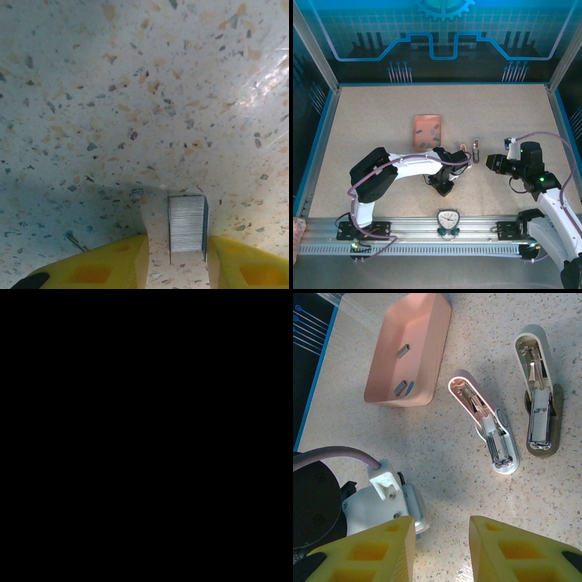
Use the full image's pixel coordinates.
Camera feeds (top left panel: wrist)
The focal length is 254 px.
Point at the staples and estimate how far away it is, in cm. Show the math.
Location: (187, 224)
Edge pixels: (169, 227), (207, 227)
Span in the image = 207 - 169 = 38 px
Actual span: about 1.3 cm
Distance = focal length * actual span / span in the image = 254 * 1.3 / 38 = 8.7 cm
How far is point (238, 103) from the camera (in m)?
0.067
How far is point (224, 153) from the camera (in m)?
0.074
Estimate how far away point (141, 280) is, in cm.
7.9
